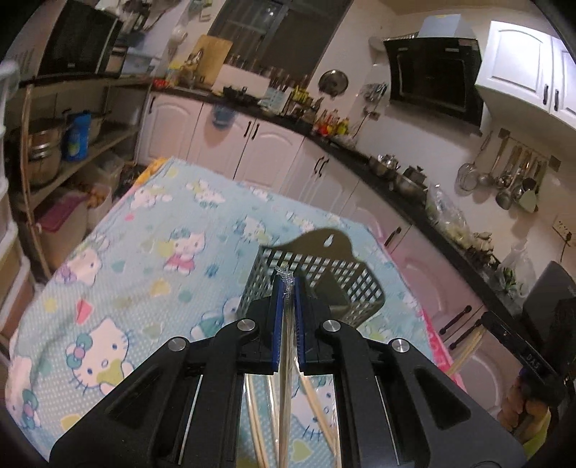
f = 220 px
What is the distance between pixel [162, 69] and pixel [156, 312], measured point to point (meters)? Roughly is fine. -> 2.05 meters
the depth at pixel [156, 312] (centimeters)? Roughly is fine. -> 24 centimeters
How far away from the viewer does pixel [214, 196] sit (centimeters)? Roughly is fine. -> 55 centimeters
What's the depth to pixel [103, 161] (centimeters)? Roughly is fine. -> 90 centimeters
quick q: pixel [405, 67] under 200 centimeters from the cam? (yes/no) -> Yes
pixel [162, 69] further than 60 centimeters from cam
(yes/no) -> Yes
